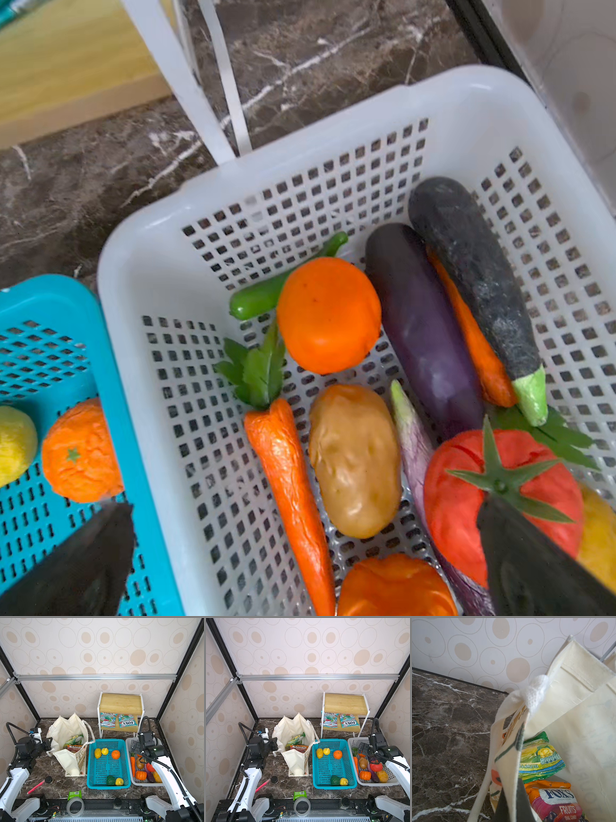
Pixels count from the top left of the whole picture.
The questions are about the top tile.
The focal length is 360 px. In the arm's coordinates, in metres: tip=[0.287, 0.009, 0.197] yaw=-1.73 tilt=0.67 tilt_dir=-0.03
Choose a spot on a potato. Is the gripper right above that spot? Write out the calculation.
Potato: pixel (353, 459)
Going straight down, the gripper lands at: (324, 447)
Error right in the picture ≈ 0.018 m
Error up in the picture ≈ -0.006 m
Picture right, in the arm's axes = (cos(yaw), sin(yaw)) = (cos(-1.73), sin(-1.73)) = (-0.159, -0.987)
Picture up, in the arm's axes = (-sin(yaw), cos(yaw)) = (0.987, -0.159)
Move = error right × picture right + error up × picture up = 0.018 × (-0.159, -0.987) + (-0.006) × (0.987, -0.159) = (-0.009, -0.017) m
Target = tip + move = (0.287, 0.009) + (-0.009, -0.017) = (0.278, -0.008) m
Distance to move = √((-0.009)² + (-0.017)²) = 0.019 m
Lined up (within 0.02 m)? 0.019 < 0.02, so yes
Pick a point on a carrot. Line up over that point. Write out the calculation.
Carrot: pixel (279, 459)
Going straight down, the gripper lands at: (324, 447)
Error right in the picture ≈ -0.031 m
Error up in the picture ≈ -0.010 m
Picture right, in the arm's axes = (cos(yaw), sin(yaw)) = (cos(-1.73), sin(-1.73)) = (-0.159, -0.987)
Picture up, in the arm's axes = (-sin(yaw), cos(yaw)) = (0.987, -0.159)
Move = error right × picture right + error up × picture up = -0.031 × (-0.159, -0.987) + (-0.010) × (0.987, -0.159) = (-0.005, 0.032) m
Target = tip + move = (0.287, 0.009) + (-0.005, 0.032) = (0.282, 0.041) m
Distance to move = √((-0.005)² + 0.032²) = 0.032 m
Lined up before moving (within 0.02 m)? 0.032 ≥ 0.02, so no
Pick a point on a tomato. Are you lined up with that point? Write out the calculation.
Tomato: pixel (504, 485)
Going straight down, the gripper lands at: (324, 447)
Error right in the picture ≈ 0.091 m
Error up in the picture ≈ -0.013 m
Picture right, in the arm's axes = (cos(yaw), sin(yaw)) = (cos(-1.73), sin(-1.73)) = (-0.159, -0.987)
Picture up, in the arm's axes = (-sin(yaw), cos(yaw)) = (0.987, -0.159)
Move = error right × picture right + error up × picture up = 0.091 × (-0.159, -0.987) + (-0.013) × (0.987, -0.159) = (-0.027, -0.088) m
Target = tip + move = (0.287, 0.009) + (-0.027, -0.088) = (0.260, -0.079) m
Distance to move = √((-0.027)² + (-0.088)²) = 0.092 m
Lined up (within 0.02 m)? 0.092 ≥ 0.02, so no
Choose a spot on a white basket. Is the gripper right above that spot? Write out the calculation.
White basket: pixel (183, 232)
Going straight down, the gripper lands at: (324, 447)
Error right in the picture ≈ -0.082 m
Error up in the picture ≈ 0.121 m
Picture right, in the arm's axes = (cos(yaw), sin(yaw)) = (cos(-1.73), sin(-1.73)) = (-0.159, -0.987)
Picture up, in the arm's axes = (-sin(yaw), cos(yaw)) = (0.987, -0.159)
Move = error right × picture right + error up × picture up = -0.082 × (-0.159, -0.987) + 0.121 × (0.987, -0.159) = (0.132, 0.062) m
Target = tip + move = (0.287, 0.009) + (0.132, 0.062) = (0.419, 0.071) m
Distance to move = √(0.132² + 0.062²) = 0.146 m
Lined up (within 0.02 m)? 0.146 ≥ 0.02, so no
